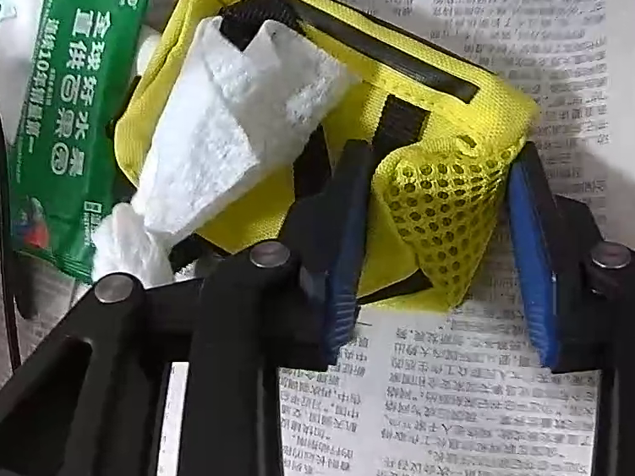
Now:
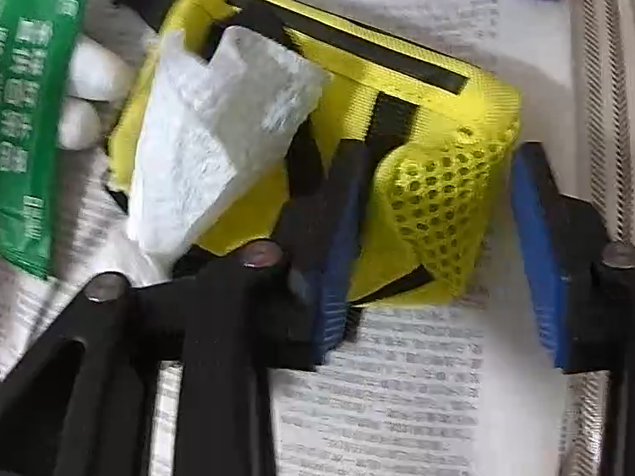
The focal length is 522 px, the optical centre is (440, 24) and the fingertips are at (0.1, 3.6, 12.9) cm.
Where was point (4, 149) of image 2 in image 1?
[58, 150]
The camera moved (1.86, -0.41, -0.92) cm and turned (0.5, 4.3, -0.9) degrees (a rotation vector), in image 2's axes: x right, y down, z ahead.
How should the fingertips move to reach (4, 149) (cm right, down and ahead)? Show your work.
Match in image 1: (58, 150)
Lens distortion: too large to triangulate
Depth by eye ≈ 13.6 cm
Right of the camera ≈ -15.9 cm
Down from the camera ≈ 4.5 cm
From the fingertips = (right, down, depth) − fingertips = (-15.9, 4.5, 13.6) − (0.1, 3.6, 12.9) = (-16.0, 0.9, 0.7) cm
Is that point where the fingertips would close? no
